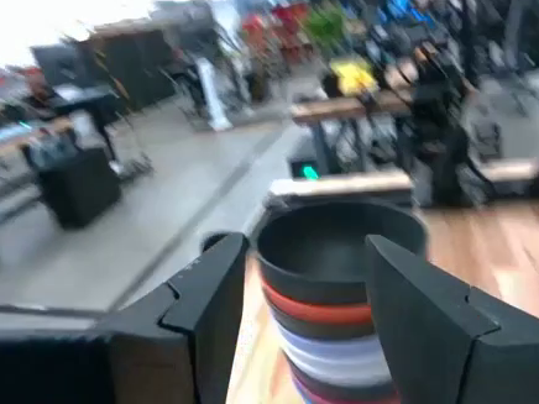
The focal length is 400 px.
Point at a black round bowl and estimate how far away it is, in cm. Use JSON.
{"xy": [328, 331], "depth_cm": 30.8}
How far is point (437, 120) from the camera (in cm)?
64.4
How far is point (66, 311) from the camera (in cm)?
237.8
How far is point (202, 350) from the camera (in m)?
0.06
